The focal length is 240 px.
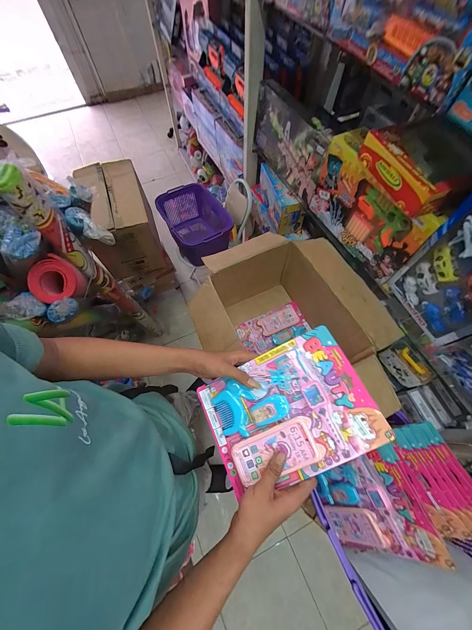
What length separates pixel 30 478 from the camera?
0.192 meters

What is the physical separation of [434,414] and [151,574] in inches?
33.53

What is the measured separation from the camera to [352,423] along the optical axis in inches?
15.25

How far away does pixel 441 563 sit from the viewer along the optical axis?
0.415 m

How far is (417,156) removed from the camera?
52.9cm

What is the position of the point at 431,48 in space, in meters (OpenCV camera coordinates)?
(0.307, -0.417, 0.374)

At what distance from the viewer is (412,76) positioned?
412 mm

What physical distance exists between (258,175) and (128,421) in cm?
114.9

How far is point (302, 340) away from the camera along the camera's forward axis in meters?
0.447

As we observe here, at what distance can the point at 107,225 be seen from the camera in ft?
3.415

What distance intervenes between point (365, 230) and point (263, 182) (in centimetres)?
57.0

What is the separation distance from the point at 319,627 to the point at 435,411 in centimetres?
110.5

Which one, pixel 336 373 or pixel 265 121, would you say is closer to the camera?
pixel 336 373

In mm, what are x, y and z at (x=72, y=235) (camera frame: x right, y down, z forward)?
(-498, -240, 726)

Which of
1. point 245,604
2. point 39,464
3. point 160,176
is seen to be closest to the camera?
point 39,464

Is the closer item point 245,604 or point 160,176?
point 245,604

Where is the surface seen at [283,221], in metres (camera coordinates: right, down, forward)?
(0.195, -0.380, 0.973)

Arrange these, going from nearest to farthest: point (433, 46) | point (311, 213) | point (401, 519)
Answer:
1. point (433, 46)
2. point (401, 519)
3. point (311, 213)

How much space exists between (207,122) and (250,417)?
158.1cm

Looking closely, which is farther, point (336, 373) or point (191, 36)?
point (191, 36)

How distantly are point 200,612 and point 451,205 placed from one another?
2.671 feet

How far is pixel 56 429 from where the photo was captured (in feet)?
0.765

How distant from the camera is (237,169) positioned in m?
1.300
